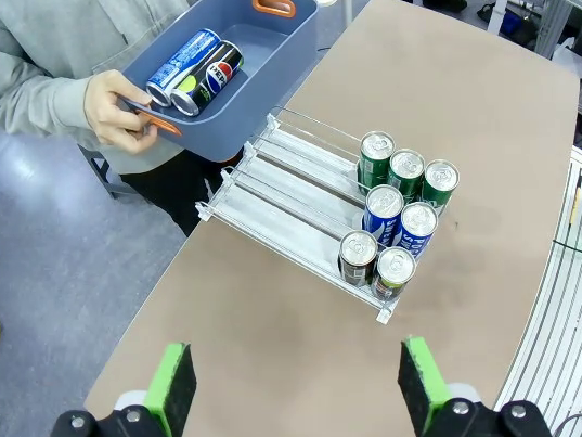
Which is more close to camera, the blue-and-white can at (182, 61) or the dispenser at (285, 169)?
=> blue-and-white can
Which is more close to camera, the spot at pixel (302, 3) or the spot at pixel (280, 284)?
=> spot at pixel (302, 3)
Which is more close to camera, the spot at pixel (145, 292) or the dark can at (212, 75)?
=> dark can at (212, 75)
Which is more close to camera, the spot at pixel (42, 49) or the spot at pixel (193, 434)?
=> spot at pixel (42, 49)
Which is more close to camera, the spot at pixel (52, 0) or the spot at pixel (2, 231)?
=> spot at pixel (52, 0)
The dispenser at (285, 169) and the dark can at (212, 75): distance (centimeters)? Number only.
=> 25.3
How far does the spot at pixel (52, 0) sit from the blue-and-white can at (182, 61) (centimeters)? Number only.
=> 22.3
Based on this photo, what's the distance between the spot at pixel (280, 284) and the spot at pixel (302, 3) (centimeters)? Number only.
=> 44.9
